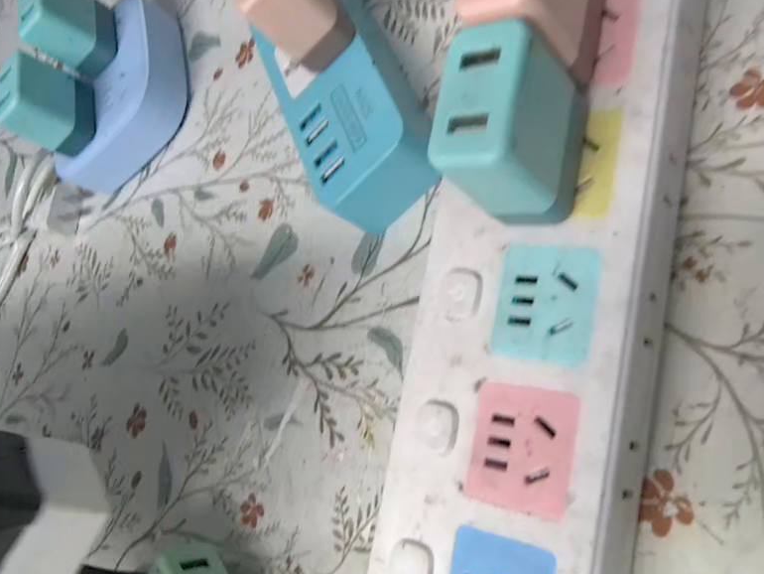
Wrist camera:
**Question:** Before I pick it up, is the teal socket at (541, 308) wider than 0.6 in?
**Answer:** Yes

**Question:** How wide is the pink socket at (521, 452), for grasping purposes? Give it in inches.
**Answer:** 1.3

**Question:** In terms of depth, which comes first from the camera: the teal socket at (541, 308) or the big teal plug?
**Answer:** big teal plug

